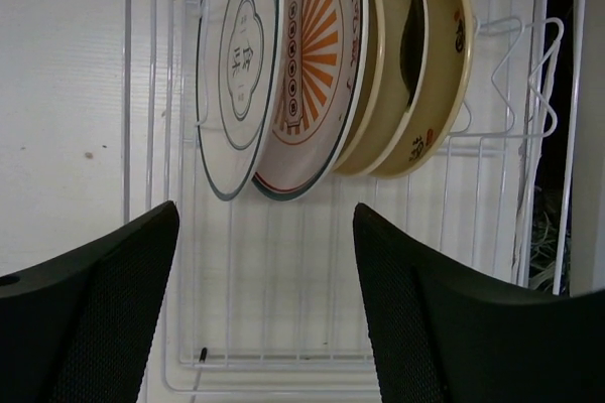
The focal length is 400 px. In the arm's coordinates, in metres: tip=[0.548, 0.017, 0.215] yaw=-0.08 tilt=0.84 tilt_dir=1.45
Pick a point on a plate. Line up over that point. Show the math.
Plate: at (326, 34)
Going straight down, the gripper lands at: (265, 184)
Gap right in the image ≈ 0.033 m
Gap up in the image ≈ 0.087 m
Image right, in the arm's axes = (cos(yaw), sin(yaw)) = (cos(-0.08), sin(-0.08)) = (0.997, -0.080)
Image up, in the arm's axes = (-sin(yaw), cos(yaw)) = (0.080, 0.997)
Move = gap right · image right + gap up · image up = 0.033 · (0.997, -0.080) + 0.087 · (0.080, 0.997) = (0.040, 0.084) m
Goal = tip + move = (0.548, 0.017) + (0.040, 0.084) = (0.588, 0.101) m
Length of the move = √(0.040² + 0.084²) = 0.093 m
Lined up to begin with (within 0.02 m)? 0.093 ≥ 0.02, so no
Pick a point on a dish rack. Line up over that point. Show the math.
Dish rack: at (265, 316)
Going straight down, the gripper lands at: (265, 184)
Gap right in the image ≈ 0.001 m
Gap up in the image ≈ -0.129 m
Image right, in the arm's axes = (cos(yaw), sin(yaw)) = (cos(-0.08), sin(-0.08)) = (0.997, -0.080)
Image up, in the arm's axes = (-sin(yaw), cos(yaw)) = (0.080, 0.997)
Move = gap right · image right + gap up · image up = 0.001 · (0.997, -0.080) + (-0.129) · (0.080, 0.997) = (-0.009, -0.129) m
Goal = tip + move = (0.548, 0.017) + (-0.009, -0.129) = (0.539, -0.112) m
Length of the move = √((-0.009)² + (-0.129)²) = 0.129 m
Lined up to begin with (within 0.02 m)? 0.129 ≥ 0.02, so no
